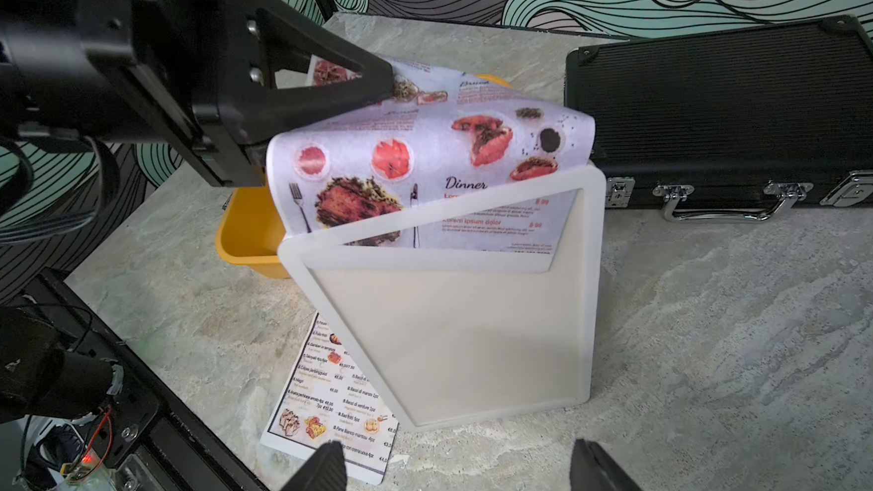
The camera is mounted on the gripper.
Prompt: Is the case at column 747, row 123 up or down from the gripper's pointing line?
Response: up

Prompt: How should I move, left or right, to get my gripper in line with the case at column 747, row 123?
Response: right

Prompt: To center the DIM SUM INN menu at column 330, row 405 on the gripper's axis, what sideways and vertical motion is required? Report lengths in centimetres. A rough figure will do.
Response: left 12 centimetres and down 18 centimetres

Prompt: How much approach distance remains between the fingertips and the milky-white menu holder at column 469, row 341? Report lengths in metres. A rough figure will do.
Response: around 0.12 metres

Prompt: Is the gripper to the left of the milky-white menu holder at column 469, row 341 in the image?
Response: yep

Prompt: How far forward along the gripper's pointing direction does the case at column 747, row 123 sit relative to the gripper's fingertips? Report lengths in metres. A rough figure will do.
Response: around 0.29 metres

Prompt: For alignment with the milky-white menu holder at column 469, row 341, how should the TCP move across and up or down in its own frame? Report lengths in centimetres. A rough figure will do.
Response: right 1 centimetre and down 5 centimetres

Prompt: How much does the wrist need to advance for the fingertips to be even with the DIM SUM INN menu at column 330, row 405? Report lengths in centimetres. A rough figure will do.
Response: around 19 centimetres

